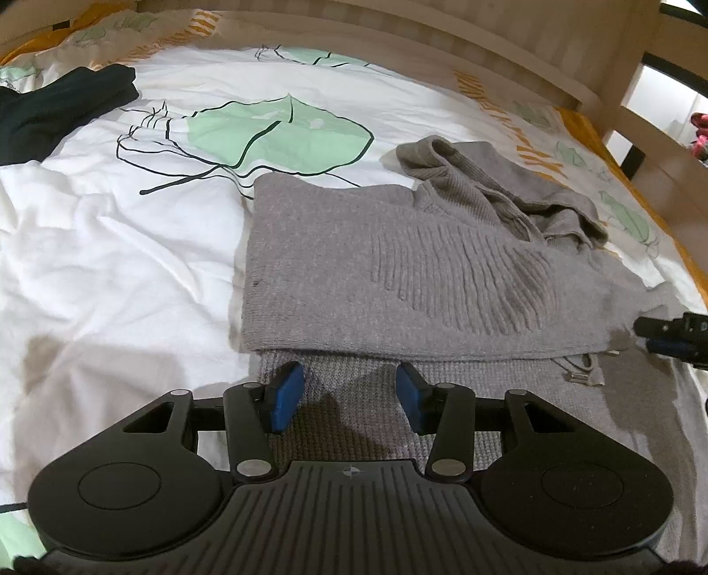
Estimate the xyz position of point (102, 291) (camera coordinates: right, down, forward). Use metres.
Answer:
(-0.137, -0.002, 0.143)

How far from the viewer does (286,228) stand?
0.600ft

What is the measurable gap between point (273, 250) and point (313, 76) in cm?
45.0

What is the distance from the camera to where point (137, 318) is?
141 millimetres

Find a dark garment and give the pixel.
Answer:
(58,110)

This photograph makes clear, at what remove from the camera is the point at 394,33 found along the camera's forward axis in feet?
2.690

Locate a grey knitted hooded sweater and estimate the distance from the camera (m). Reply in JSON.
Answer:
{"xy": [398, 274], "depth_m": 0.193}

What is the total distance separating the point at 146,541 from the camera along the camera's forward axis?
0.035 m

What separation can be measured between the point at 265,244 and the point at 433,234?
118 mm

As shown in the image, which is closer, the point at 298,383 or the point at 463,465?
the point at 463,465

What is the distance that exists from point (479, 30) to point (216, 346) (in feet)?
3.887

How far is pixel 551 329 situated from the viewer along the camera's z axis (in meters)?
0.195

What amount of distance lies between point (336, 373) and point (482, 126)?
1.857 ft

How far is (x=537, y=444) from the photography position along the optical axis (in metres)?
0.062

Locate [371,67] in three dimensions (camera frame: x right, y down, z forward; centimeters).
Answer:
(4.4, -50.4, 60.1)

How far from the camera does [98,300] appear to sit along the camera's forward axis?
0.139 meters

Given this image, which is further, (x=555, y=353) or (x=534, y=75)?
(x=534, y=75)

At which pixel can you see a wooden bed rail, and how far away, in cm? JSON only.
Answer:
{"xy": [398, 40], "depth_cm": 81.1}

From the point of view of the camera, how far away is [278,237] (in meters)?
0.177

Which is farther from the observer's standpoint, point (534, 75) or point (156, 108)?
point (534, 75)
